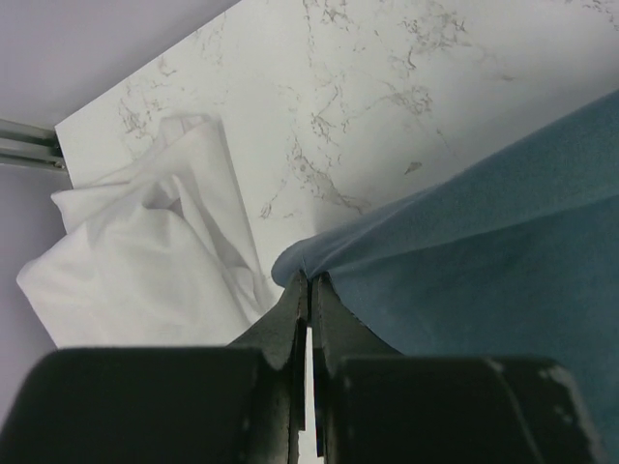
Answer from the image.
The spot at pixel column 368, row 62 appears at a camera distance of 25.5 cm.
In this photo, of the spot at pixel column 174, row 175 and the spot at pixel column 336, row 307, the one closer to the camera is the spot at pixel column 336, row 307.
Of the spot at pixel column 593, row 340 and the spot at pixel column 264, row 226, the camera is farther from the spot at pixel column 264, row 226.
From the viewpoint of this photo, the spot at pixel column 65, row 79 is 31.2 cm away.
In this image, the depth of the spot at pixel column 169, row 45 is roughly 31.2 cm.
